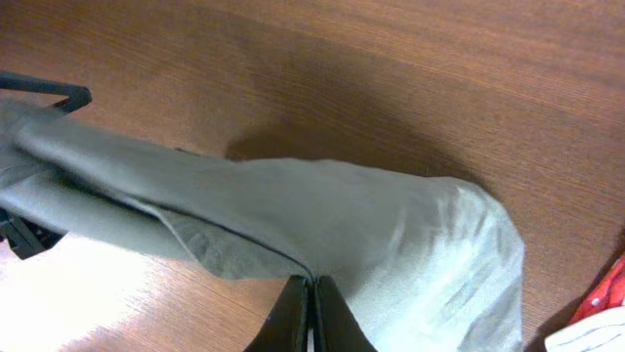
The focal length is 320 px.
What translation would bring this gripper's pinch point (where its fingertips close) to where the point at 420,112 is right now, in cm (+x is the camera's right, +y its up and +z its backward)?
(12.6, 10.5, -26.6)

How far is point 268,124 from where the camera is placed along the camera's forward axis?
1.292 ft

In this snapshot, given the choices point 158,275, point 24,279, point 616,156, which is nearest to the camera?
point 616,156

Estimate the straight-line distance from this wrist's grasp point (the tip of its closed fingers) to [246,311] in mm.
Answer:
323

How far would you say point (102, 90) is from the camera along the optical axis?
0.45 m

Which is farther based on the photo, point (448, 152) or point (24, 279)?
point (24, 279)

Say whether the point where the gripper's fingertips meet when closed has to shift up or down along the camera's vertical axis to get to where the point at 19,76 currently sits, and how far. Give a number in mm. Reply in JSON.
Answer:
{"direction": "up", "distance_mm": 111}

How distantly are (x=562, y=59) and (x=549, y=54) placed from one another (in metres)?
0.01

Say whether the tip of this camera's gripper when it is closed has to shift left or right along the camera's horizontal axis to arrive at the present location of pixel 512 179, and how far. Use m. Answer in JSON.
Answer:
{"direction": "right", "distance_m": 0.217}

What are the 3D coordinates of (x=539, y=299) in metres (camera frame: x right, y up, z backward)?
(0.237, -0.129, -0.323)

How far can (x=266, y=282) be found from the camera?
379 mm

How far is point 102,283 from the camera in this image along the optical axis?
0.42 m

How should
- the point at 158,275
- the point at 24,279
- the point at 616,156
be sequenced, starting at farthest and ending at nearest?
the point at 24,279 > the point at 158,275 > the point at 616,156

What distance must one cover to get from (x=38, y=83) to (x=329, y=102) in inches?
10.77

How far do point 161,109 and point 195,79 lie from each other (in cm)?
6.2

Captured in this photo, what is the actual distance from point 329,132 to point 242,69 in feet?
0.46

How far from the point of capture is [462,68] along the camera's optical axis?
355 mm

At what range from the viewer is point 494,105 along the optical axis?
34.6cm

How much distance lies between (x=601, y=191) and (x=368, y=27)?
0.30m

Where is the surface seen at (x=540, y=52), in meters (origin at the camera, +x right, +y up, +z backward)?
(0.251, 0.133, -0.341)

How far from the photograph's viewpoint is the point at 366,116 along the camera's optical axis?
1.219ft

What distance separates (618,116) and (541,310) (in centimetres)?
21.4

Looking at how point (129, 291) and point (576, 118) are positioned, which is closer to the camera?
point (576, 118)

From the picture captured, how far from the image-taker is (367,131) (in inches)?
14.57

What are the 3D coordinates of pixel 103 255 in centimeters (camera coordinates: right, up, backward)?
(-27.9, -10.9, -42.4)

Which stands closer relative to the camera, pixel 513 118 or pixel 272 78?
pixel 513 118

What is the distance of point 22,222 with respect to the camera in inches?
7.48
